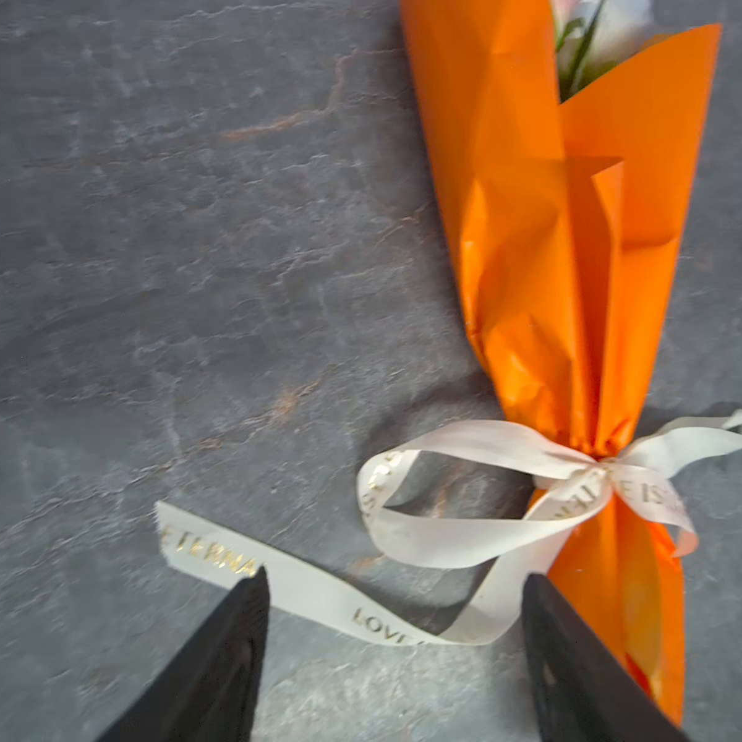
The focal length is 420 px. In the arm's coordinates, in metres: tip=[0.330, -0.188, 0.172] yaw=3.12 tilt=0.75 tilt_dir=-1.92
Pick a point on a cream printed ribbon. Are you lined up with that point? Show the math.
Cream printed ribbon: pixel (210, 552)
Going straight down, the gripper lands at: (302, 524)
Error right in the image ≈ -0.049 m
Error up in the image ≈ -0.012 m
Image right, in the arm's axes = (cos(yaw), sin(yaw)) = (cos(3.12), sin(3.12)) = (-1.000, 0.022)
Image up, in the arm's axes = (-sin(yaw), cos(yaw)) = (-0.022, -1.000)
Move = error right × image right + error up × image up = -0.049 × (-1.000, 0.022) + (-0.012) × (-0.022, -1.000) = (0.049, 0.011) m
Target = tip + move = (0.330, -0.188) + (0.049, 0.011) = (0.379, -0.177) m
Length of the move = √(0.049² + 0.011²) = 0.050 m
Lined up (within 0.02 m)? 0.050 ≥ 0.02, so no
